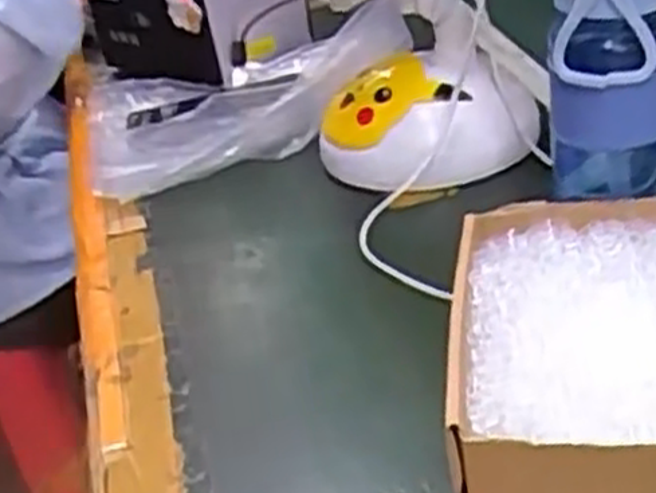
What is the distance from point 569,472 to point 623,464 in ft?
0.077

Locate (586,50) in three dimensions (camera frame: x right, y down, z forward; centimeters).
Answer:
(14.4, -10.9, 55.9)

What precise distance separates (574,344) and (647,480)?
0.084 meters

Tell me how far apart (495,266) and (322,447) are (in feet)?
0.447

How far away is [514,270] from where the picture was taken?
0.544 metres

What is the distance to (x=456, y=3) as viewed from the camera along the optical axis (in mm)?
775

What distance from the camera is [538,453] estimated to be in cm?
42.6

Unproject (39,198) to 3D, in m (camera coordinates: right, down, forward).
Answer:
(-0.289, -0.048, 1.060)

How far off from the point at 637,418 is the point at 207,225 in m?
0.398

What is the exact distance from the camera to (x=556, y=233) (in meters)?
0.567

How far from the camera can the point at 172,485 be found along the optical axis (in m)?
0.530

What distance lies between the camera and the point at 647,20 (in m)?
0.551

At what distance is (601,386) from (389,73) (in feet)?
1.340

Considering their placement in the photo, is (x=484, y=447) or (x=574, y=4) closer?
(x=484, y=447)

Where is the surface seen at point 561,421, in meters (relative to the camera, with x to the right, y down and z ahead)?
(0.107, 0.080, 0.452)

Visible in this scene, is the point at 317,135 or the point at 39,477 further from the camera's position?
the point at 39,477

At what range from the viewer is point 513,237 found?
22.62 inches

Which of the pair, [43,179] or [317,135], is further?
[43,179]

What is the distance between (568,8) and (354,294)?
227 millimetres

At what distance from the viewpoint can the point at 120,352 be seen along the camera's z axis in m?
0.636

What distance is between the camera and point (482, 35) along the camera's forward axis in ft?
2.906

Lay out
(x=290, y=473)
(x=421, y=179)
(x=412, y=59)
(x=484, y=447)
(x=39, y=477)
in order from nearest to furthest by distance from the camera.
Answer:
(x=484, y=447) → (x=290, y=473) → (x=421, y=179) → (x=412, y=59) → (x=39, y=477)

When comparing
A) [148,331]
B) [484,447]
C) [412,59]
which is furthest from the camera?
[412,59]
